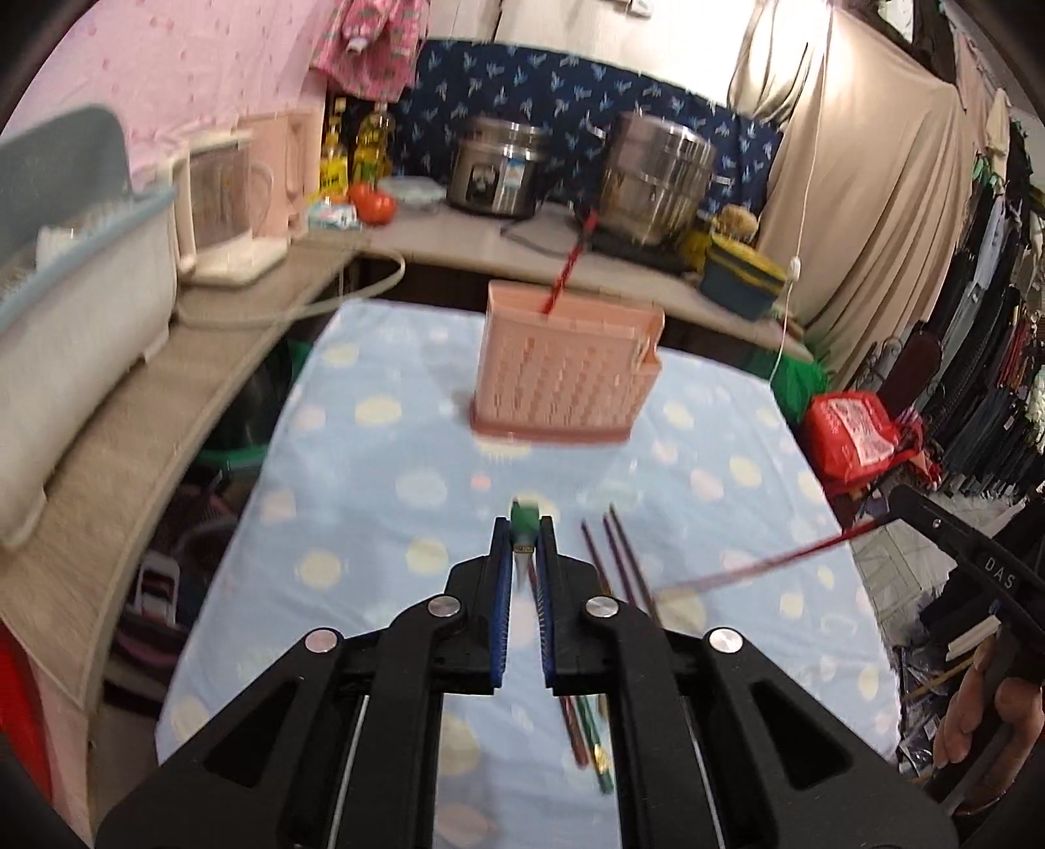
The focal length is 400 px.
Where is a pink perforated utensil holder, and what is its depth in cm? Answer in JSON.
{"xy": [575, 373], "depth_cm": 37.7}
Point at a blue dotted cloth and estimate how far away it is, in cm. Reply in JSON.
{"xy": [379, 488], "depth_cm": 34.7}
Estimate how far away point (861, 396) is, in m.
1.017
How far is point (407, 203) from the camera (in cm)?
77.4
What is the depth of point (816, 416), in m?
0.950
